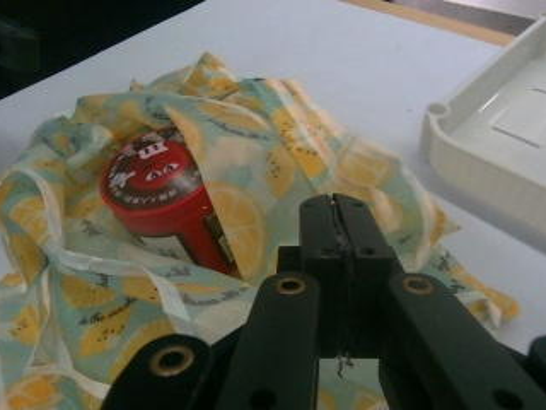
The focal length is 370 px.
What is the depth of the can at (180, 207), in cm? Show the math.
Real span ≈ 4.3 cm
Opposite edges: (132, 231), (207, 194)
Apparent span = sqrt((207 - 132)^2 + (231 - 194)^2) = 84 px
Distance from the camera = focal length * real span / apparent span = 370 * 4.3 / 84 = 18.9 cm
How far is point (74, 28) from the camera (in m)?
1.061
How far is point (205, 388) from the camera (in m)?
0.052
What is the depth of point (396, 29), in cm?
39.6
